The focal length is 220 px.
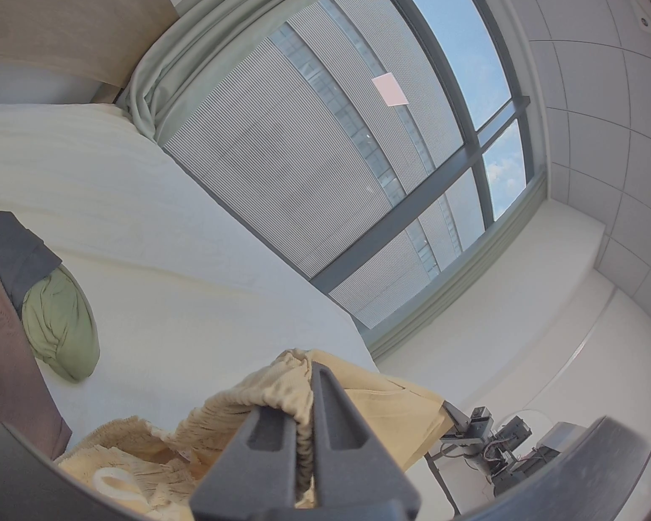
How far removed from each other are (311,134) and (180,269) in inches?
39.02

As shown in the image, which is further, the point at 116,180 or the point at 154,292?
the point at 116,180

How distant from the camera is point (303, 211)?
1.310 metres

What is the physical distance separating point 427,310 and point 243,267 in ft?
5.573

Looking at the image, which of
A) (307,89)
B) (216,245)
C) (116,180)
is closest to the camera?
(116,180)

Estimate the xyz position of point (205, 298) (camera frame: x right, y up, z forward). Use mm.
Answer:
(-271, -89, 450)

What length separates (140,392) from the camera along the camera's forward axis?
7.83 inches

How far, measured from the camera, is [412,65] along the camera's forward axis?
101.2 centimetres

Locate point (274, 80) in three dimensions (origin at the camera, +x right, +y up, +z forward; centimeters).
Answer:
(-22.7, 88.8, 85.9)

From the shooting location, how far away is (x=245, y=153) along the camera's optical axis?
1.010 metres

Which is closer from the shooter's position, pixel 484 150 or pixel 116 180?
pixel 116 180

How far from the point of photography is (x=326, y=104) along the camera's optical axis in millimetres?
1013

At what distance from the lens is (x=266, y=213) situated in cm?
123.1

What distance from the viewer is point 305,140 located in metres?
1.084

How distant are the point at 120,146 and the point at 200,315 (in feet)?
2.021

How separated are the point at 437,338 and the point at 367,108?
1977 millimetres

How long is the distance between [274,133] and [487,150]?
165.6 cm

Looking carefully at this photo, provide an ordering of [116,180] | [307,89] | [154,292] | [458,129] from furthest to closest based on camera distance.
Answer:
[458,129] > [307,89] > [116,180] > [154,292]

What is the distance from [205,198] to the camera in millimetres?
845

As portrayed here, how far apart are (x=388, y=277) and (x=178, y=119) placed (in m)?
1.682

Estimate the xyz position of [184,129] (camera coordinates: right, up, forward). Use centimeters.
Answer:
(-67.2, 64.1, 82.1)

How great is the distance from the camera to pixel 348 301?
5.521 feet
